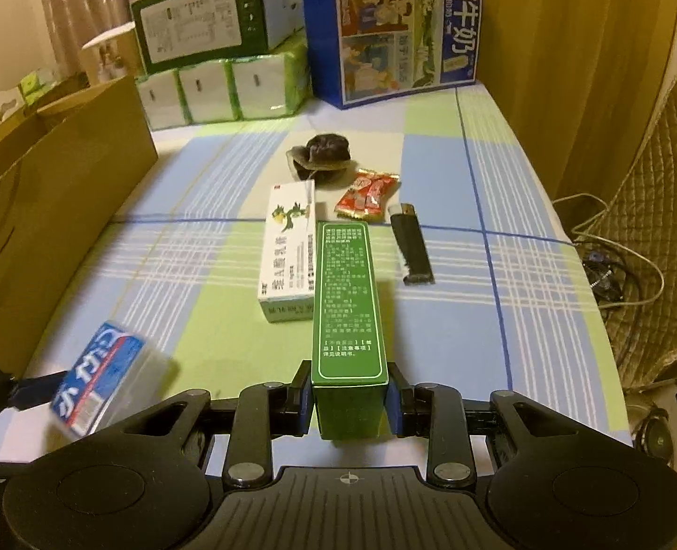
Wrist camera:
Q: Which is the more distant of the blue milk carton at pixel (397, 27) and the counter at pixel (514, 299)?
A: The blue milk carton
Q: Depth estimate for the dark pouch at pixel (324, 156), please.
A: 32.3 cm
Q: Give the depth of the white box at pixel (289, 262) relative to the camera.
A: 24.5 cm
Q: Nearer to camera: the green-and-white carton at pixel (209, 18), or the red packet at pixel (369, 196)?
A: The red packet
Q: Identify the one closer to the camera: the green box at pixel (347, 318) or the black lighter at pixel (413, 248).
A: The green box
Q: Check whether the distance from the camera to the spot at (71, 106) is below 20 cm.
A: No
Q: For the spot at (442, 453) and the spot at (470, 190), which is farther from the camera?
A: The spot at (470, 190)
